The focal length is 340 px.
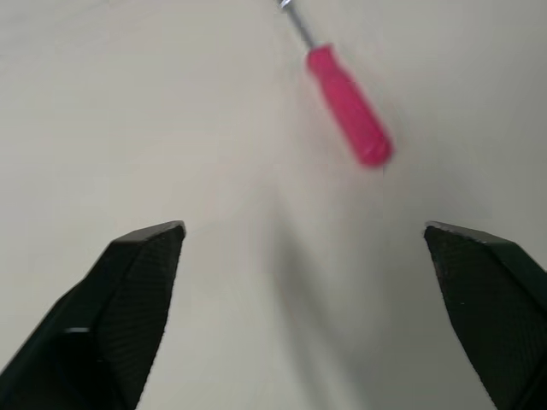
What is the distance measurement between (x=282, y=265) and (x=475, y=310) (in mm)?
107

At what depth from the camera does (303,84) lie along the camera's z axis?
21.4 cm

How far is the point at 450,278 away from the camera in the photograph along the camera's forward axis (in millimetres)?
86

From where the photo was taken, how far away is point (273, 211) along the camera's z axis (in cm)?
18.5

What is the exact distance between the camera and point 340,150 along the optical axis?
195mm

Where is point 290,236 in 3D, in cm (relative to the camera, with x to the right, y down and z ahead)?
(0.8, 1.7, 17.9)

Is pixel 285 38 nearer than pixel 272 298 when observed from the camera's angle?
No

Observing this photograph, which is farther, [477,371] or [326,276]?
[326,276]

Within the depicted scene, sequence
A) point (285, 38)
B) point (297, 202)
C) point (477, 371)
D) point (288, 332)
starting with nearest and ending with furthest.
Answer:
point (477, 371) → point (288, 332) → point (297, 202) → point (285, 38)

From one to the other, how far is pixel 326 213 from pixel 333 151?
0.04 metres

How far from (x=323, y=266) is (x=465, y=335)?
0.10 m

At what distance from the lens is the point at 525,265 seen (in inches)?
2.60

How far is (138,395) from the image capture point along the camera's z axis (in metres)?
0.07

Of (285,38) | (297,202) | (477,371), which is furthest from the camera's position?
(285,38)

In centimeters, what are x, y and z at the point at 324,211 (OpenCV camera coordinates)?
(2.7, 0.4, 18.3)

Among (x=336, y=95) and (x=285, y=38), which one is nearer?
(x=336, y=95)

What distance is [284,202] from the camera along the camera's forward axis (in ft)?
0.61

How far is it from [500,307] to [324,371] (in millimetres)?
108

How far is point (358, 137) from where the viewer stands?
184 millimetres

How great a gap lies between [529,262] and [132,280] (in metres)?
0.08

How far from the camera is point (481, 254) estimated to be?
0.07 meters

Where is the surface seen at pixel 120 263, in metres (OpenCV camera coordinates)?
(-0.030, 0.012, 0.065)
